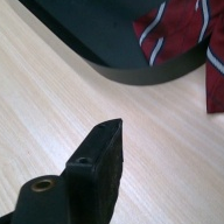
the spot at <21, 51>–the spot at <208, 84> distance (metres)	0.20
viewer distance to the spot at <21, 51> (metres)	0.28
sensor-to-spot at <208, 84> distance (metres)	0.17
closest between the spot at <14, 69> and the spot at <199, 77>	spot at <199, 77>
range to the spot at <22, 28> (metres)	0.29
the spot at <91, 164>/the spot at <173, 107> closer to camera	spot at <91, 164>
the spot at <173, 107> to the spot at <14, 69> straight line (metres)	0.17
